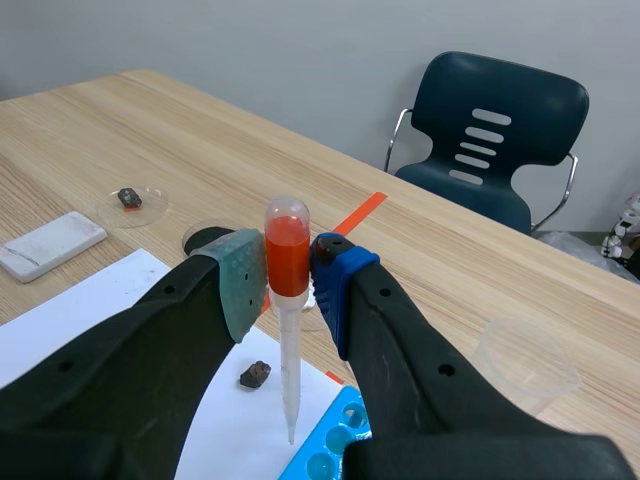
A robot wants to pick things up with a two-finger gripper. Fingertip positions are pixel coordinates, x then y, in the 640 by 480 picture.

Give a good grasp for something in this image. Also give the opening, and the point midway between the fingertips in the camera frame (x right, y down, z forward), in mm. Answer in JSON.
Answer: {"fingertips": [[115, 208], [142, 195]], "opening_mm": 42, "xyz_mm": [-273, -51, 540]}

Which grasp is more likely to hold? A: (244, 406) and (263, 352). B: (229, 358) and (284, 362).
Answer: A

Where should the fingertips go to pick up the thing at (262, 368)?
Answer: [[226, 377], [283, 379]]

